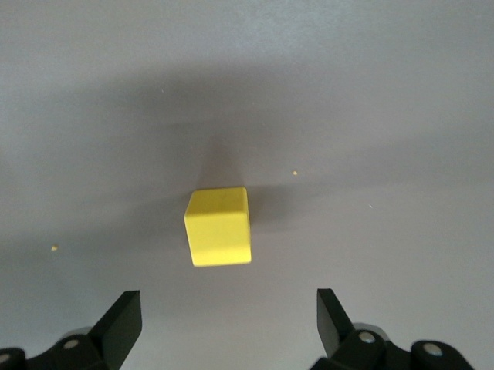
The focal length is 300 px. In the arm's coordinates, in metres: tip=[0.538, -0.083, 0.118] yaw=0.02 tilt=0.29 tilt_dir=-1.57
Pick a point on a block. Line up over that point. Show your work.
Block: at (220, 226)
Where the gripper would land: (234, 220)
Gap right in the image ≈ -0.012 m
Gap up in the image ≈ -0.006 m
Image right, in the arm's axes = (cos(yaw), sin(yaw)) = (cos(0.02), sin(0.02)) = (1.000, 0.020)
Image up, in the arm's axes = (-sin(yaw), cos(yaw)) = (-0.020, 1.000)
Move = gap right × image right + gap up × image up = -0.012 × (1.000, 0.020) + (-0.006) × (-0.020, 1.000) = (-0.012, -0.006) m
Goal = tip + move = (0.538, -0.083) + (-0.012, -0.006) = (0.526, -0.089) m
Distance to move = √((-0.012)² + (-0.006)²) = 0.013 m
Lined up before the move (within 0.02 m)? 0.013 < 0.02, so yes
